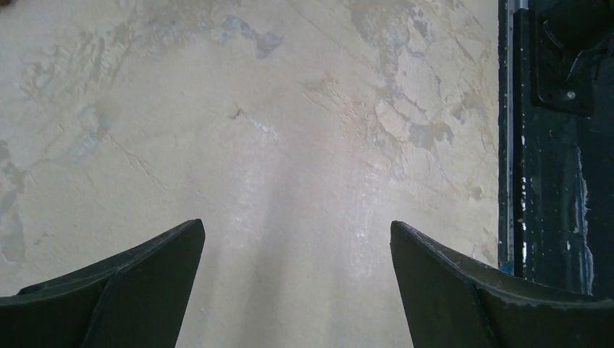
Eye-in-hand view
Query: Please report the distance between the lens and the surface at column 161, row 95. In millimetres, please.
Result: Close to 258 mm.
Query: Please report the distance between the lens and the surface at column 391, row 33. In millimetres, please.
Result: Close to 325 mm.
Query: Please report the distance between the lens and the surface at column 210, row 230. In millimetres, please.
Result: Close to 238 mm.
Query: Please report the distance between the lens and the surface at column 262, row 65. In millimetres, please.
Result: Close to 285 mm.
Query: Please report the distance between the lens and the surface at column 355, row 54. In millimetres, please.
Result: Close to 309 mm.
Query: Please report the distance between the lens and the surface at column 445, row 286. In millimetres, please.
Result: Close to 88 mm.
